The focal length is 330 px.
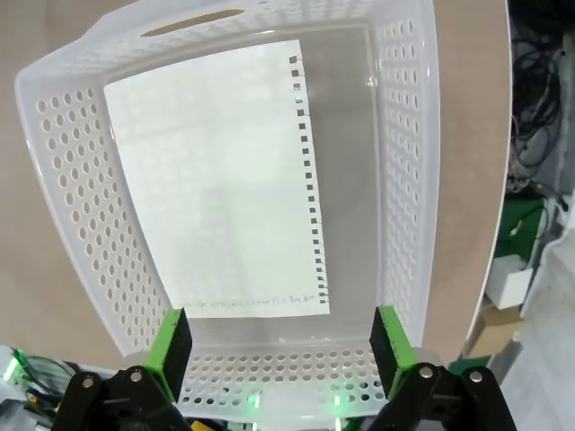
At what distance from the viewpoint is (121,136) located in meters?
0.20

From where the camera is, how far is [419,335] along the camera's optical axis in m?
0.19

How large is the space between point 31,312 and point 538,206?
1.49m

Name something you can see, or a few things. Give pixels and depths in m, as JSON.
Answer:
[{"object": "basket", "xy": [406, 134], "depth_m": 0.162}, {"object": "paper", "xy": [215, 179], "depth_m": 0.217}]

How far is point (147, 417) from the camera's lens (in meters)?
0.07

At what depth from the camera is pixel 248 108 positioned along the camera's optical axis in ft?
0.63

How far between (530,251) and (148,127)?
56.56 inches

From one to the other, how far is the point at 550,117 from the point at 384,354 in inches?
50.44

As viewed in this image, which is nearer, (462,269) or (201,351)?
(462,269)

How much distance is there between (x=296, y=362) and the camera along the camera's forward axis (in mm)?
278

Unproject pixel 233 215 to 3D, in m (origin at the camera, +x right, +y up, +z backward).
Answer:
(-0.040, 0.005, -0.231)

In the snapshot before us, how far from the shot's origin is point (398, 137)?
17.8cm

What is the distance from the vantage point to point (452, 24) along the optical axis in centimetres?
16.6

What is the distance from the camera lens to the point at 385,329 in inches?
4.52

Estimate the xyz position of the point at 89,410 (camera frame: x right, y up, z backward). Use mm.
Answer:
(-56, -53, -69)

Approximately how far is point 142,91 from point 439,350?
353mm

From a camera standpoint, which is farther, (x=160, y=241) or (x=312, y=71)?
(x=160, y=241)

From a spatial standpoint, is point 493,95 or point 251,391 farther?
point 251,391
